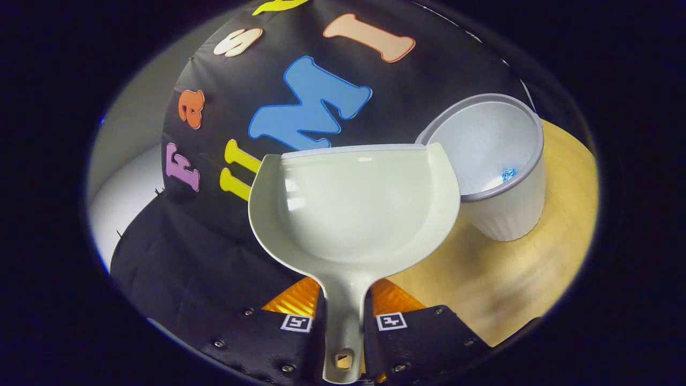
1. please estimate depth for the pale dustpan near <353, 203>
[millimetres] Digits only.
167
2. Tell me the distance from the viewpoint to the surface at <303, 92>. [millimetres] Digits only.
440
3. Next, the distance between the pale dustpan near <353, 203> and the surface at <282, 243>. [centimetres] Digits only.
8.1
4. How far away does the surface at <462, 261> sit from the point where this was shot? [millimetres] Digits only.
287
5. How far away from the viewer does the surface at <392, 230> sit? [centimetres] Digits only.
15.3
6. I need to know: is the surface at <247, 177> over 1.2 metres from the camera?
No
